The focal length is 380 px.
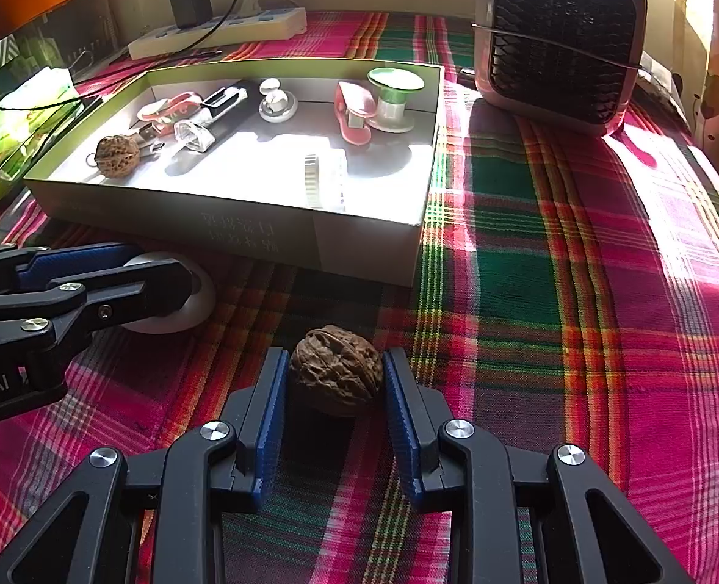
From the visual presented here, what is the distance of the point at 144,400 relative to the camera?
4.85 inches

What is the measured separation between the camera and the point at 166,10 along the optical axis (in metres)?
0.427

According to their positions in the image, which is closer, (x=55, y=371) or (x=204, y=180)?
(x=55, y=371)

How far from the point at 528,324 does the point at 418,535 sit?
0.088 metres

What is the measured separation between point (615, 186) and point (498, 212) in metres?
0.098

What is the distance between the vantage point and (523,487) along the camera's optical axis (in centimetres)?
6.8

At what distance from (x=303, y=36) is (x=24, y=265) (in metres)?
0.390

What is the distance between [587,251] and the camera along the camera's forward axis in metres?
0.159

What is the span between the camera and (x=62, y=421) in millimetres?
114

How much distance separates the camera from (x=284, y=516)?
102 mm

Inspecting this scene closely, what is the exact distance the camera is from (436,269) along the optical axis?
156 millimetres

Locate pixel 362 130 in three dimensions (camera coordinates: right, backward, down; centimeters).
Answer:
(0.3, -20.6, -9.4)

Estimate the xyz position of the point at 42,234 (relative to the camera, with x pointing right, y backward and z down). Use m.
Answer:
(-0.206, -0.178, -0.033)

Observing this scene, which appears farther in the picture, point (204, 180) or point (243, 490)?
point (204, 180)

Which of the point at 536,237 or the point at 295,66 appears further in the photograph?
the point at 295,66

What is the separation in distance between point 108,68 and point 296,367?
1.845 feet

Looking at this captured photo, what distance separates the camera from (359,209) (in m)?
0.176

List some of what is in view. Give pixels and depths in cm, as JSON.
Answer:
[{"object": "brown wrinkled walnut", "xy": [337, 370], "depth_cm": 10.7}, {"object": "plaid-covered tabletop", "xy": [609, 312], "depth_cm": 14.0}]
